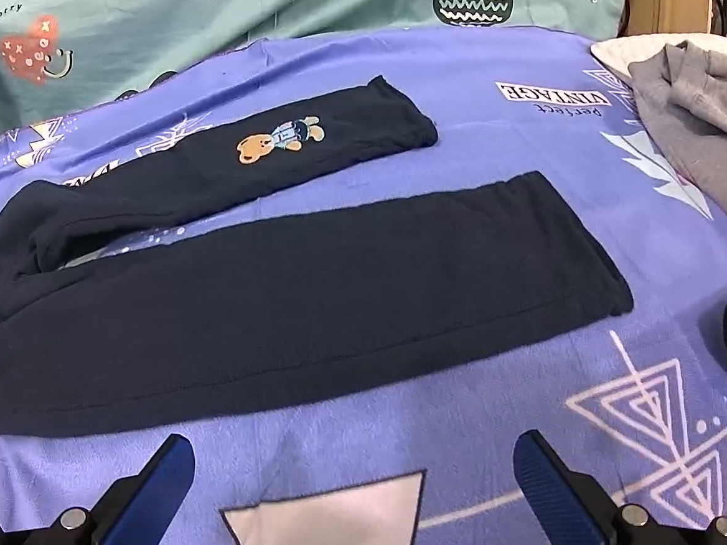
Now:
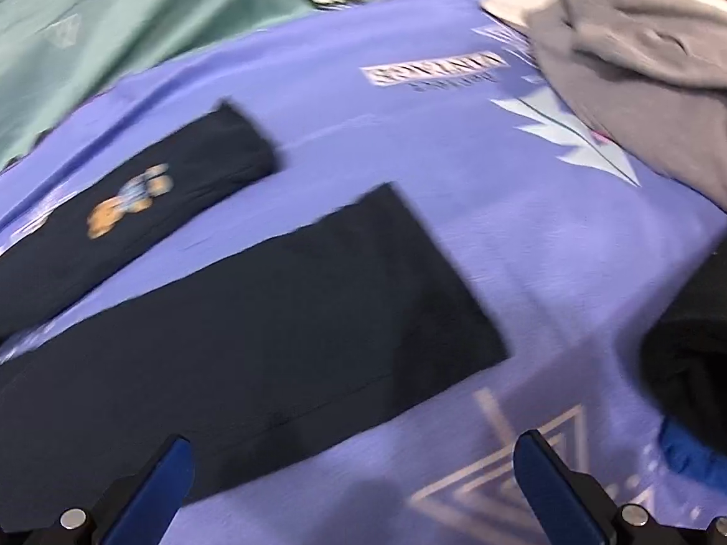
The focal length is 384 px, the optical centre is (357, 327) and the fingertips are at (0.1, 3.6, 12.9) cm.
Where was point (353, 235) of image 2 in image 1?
[513, 202]
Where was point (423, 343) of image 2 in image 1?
[570, 288]
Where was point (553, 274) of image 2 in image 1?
[654, 265]
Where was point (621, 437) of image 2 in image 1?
[706, 387]
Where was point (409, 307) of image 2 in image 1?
[561, 260]
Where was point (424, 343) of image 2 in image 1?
[571, 288]
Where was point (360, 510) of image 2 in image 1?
[523, 407]
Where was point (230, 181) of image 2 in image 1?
[393, 142]
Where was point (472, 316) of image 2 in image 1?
[609, 274]
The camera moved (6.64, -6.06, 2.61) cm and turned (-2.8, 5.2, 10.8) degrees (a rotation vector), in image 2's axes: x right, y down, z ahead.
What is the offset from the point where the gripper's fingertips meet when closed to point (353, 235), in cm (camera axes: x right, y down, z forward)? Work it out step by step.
Match in image 1: (513, 202)
Lens distortion: too large to triangulate
Depth by eye ≈ 21.4 cm
Right of the camera = (x - centre x) · depth / focal length = (353 - 357) · 21.4 / 384 = -0.2 cm
Down from the camera = (y - centre y) · depth / focal length = (235 - 327) · 21.4 / 384 = -5.1 cm
From the fingertips = (right, down, depth) - fingertips = (-0.2, -5.1, 21.4) - (0.1, 3.6, 12.9) = (-0.3, -8.7, 8.5) cm
Between the fingers? no
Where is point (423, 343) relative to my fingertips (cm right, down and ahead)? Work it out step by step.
Match in image 1: (570, 288)
Lens distortion: too large to triangulate
Depth by eye ≈ 17.5 cm
Right of the camera = (x - centre x) · depth / focal length = (423 - 357) · 17.5 / 384 = 3.0 cm
Down from the camera = (y - centre y) · depth / focal length = (343 - 327) · 17.5 / 384 = 0.7 cm
From the fingertips = (right, down, depth) - fingertips = (3.0, 0.7, 17.5) - (0.1, 3.6, 12.9) = (2.9, -2.9, 4.6) cm
Between the fingers? no
